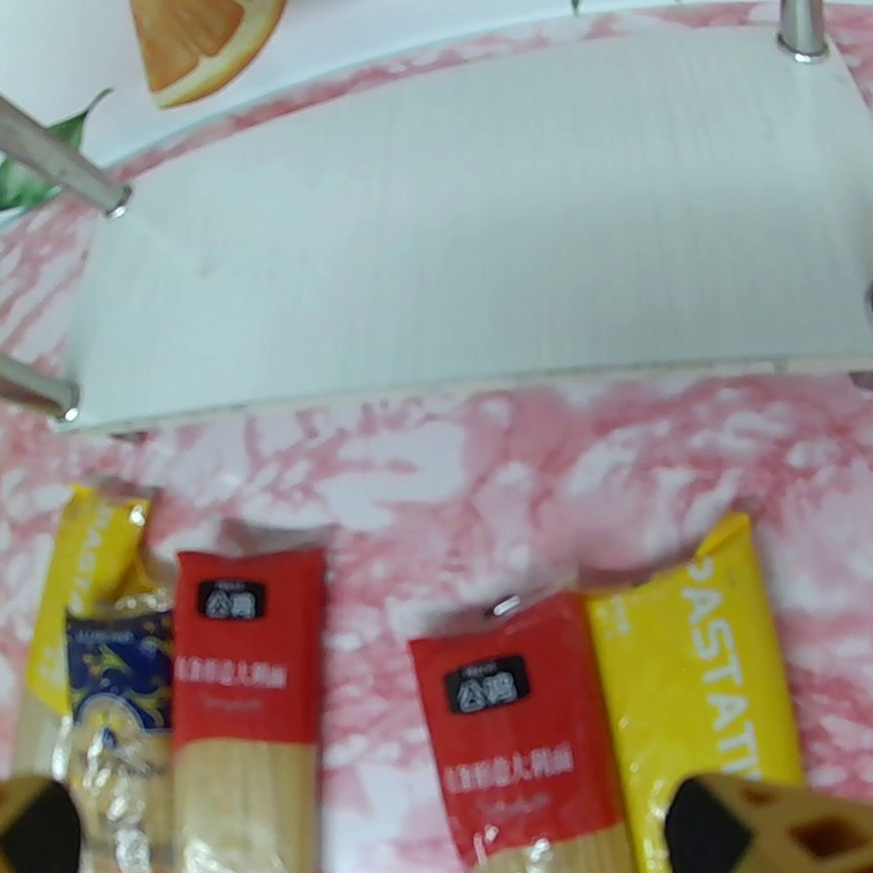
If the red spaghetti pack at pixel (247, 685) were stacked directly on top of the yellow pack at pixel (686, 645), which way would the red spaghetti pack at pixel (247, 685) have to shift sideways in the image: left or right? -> right
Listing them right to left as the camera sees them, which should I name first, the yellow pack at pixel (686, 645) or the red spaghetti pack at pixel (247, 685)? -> the yellow pack
